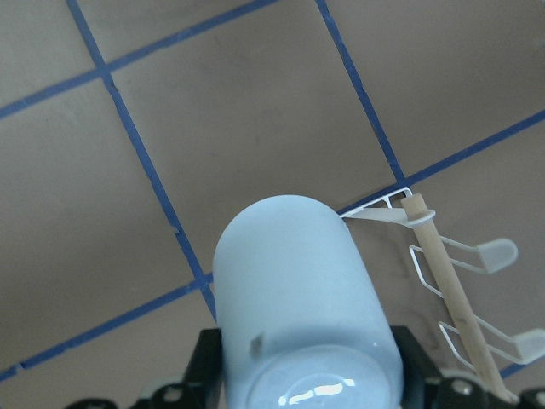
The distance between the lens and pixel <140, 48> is 0.412 metres.
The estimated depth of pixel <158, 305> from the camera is 0.408 metres.
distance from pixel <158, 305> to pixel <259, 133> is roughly 0.207 metres
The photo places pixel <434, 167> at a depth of 0.432 metres.
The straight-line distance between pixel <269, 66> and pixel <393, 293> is 0.276 metres.
